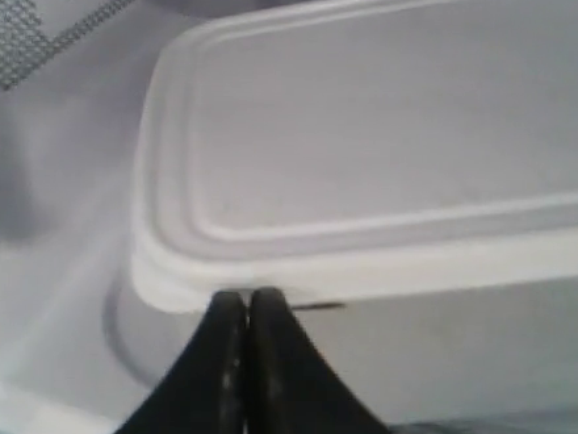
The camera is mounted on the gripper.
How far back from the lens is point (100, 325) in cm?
That's 23.2 cm.
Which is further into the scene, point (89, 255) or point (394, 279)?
It's point (89, 255).
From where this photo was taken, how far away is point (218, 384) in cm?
About 8.5 cm from the camera.
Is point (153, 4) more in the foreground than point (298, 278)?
No.
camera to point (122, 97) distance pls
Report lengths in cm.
Approximately 28.8 cm.
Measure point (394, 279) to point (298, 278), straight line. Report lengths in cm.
I get 1.9 cm.
